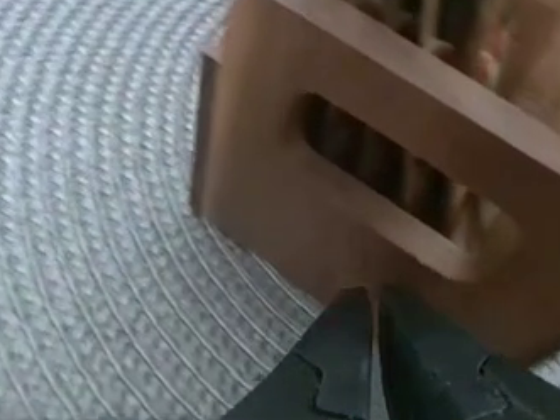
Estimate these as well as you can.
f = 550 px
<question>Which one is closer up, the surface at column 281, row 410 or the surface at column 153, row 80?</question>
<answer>surface at column 281, row 410</answer>
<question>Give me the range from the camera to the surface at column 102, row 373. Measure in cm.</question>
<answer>11.7</answer>
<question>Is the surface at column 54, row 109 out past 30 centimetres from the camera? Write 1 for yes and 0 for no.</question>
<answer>0</answer>
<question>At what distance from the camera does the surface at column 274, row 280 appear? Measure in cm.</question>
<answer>13.7</answer>
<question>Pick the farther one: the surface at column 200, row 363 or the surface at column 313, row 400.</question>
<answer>surface at column 200, row 363</answer>
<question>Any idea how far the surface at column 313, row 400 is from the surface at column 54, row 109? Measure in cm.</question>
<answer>12.1</answer>
